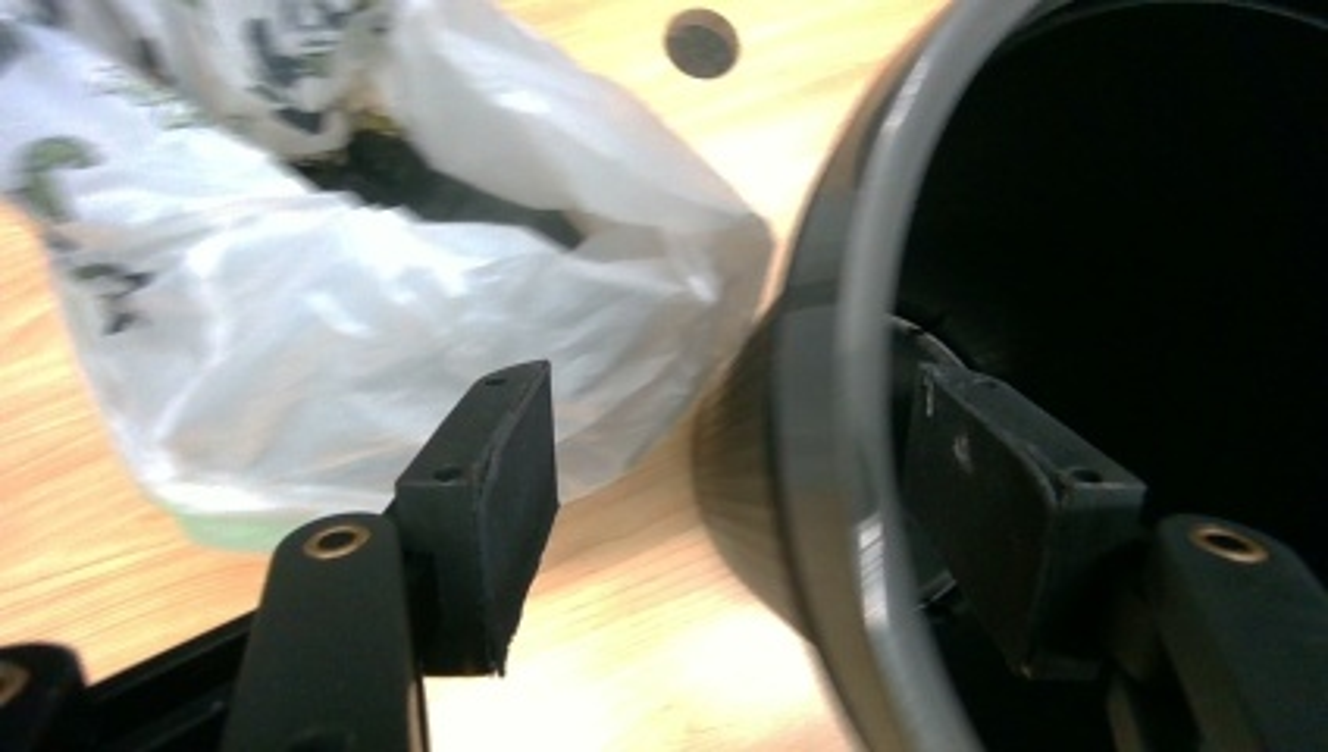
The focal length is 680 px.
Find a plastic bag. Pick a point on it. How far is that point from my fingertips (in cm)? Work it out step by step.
Where the fingertips would meet: at (724, 423), depth ≈ 11.4 cm
Plastic bag: at (292, 318), depth ≈ 17.4 cm
Forward = object depth − fingertip depth = 17.4 − 11.4 = 6.0 cm
Right of the fingertips ≈ -10.6 cm
Down from the fingertips ≈ -2.3 cm
Total distance = √(forward² + right² + down²) = √(6.0² + (-10.6)² + (-2.3)²) = 12.4 cm
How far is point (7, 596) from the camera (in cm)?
34.2
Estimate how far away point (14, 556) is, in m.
0.344
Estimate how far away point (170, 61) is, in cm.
21.7
